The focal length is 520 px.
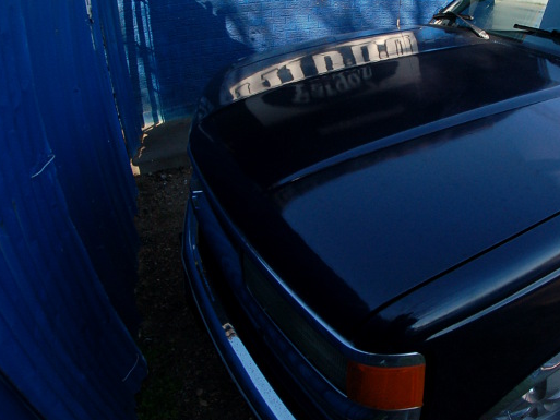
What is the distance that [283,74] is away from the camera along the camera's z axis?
2282 millimetres

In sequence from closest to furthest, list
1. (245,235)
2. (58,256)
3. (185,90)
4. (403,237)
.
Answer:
(403,237) < (245,235) < (58,256) < (185,90)

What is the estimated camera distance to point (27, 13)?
2280mm

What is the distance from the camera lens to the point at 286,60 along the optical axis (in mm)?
2476

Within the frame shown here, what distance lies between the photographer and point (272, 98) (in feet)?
6.71

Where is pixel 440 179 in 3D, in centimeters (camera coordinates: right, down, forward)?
(49, -9, 153)

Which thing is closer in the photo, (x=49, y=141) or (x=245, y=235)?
(x=245, y=235)

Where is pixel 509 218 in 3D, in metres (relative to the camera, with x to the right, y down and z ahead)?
(0.64, 0.03, 1.38)

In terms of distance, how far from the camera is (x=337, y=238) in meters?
1.39

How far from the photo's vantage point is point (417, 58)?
237 centimetres

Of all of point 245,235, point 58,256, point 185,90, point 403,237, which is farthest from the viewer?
point 185,90

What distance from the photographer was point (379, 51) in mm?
2482

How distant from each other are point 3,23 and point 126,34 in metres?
3.83

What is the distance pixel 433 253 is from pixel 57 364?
137cm

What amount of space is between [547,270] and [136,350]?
1893 mm

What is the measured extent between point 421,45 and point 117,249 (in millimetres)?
1952

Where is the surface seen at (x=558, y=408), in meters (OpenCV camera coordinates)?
(1.13, 0.80, 2.03)

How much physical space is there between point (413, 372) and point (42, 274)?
136 centimetres

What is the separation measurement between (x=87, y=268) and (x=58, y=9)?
1303mm

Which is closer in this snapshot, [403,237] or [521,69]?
[403,237]

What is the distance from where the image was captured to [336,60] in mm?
2390

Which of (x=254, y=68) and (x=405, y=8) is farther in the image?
(x=405, y=8)

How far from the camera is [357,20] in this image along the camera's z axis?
20.8 ft
